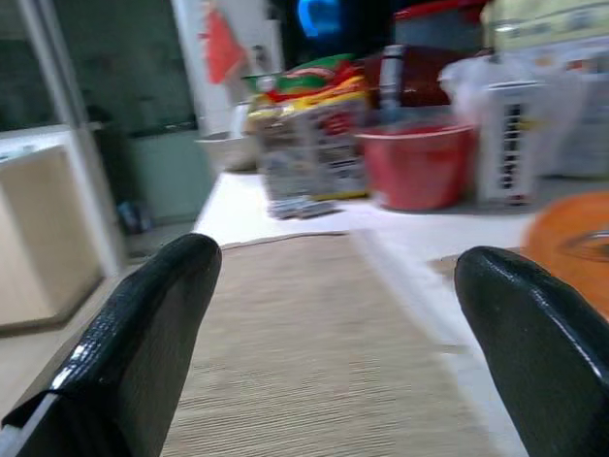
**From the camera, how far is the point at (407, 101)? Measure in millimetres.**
About 478 millimeters.

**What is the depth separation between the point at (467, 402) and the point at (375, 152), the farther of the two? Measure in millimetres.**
About 231 millimeters.

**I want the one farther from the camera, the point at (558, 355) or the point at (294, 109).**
The point at (294, 109).

